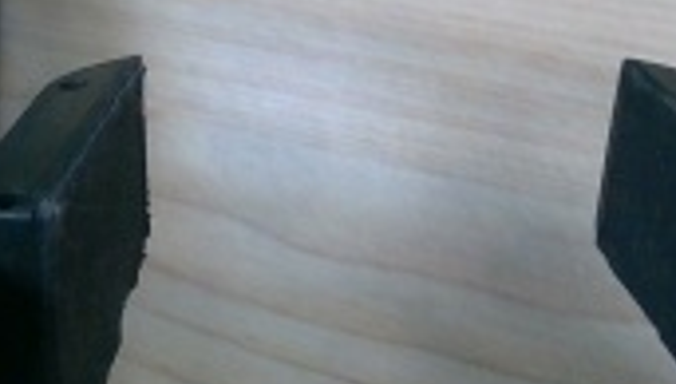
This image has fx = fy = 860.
Q1. Not the pixel distance, the real one: how far is point (330, 306) from point (191, 334)?
A1. Approx. 2.5 centimetres.

Q2. Say the depth of point (606, 108).
A2. Approx. 15.7 centimetres.

Q3. distance from camera to point (128, 346)?
A3. Approx. 15.3 centimetres.

Q4. Going by depth from the camera, is point (104, 33) the nearer one relative to point (330, 306)?
A4. No.

Q5. Along the viewing direction, how far away is point (488, 29)?
A5. Approx. 16.6 centimetres.

Q6. Is point (191, 334) less than 40 centimetres out from the lens?
A6. Yes.

Q7. Work out how far point (674, 306) is from the camera's viewpoint.
A7. Approx. 9.2 centimetres.

